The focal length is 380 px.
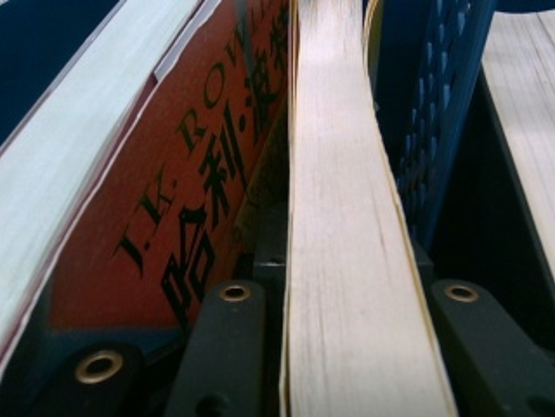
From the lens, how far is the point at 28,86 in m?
0.106

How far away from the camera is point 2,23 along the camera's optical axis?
94 millimetres

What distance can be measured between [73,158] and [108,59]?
0.026 metres

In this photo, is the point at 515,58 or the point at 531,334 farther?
the point at 515,58

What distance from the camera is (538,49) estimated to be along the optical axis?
114 millimetres

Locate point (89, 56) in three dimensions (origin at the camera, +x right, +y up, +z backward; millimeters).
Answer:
(-37, 30, -75)

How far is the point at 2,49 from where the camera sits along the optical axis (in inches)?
3.77

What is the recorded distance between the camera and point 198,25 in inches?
3.20

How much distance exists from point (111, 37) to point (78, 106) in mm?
21

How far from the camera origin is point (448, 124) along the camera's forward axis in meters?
0.102

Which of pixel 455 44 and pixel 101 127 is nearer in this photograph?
pixel 101 127

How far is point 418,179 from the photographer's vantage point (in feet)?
0.476

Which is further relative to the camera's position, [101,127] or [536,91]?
[536,91]

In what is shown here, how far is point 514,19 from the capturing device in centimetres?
12.5

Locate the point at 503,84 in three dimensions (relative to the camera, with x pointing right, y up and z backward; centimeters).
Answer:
(6.5, 3.6, -10.6)

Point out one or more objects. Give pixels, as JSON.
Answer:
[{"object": "book", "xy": [351, 261]}]

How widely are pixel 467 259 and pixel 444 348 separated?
0.050 metres

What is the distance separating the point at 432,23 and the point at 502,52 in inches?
1.75
